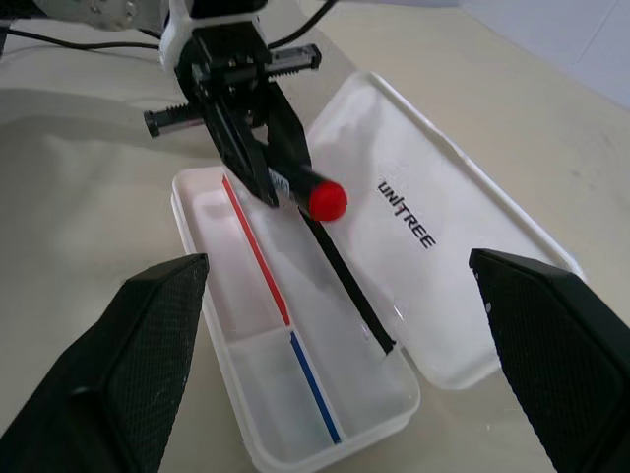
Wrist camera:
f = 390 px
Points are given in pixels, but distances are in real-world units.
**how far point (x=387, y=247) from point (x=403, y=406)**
8.3 cm

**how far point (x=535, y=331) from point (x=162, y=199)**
24.2 cm

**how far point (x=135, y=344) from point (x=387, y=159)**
19.3 cm

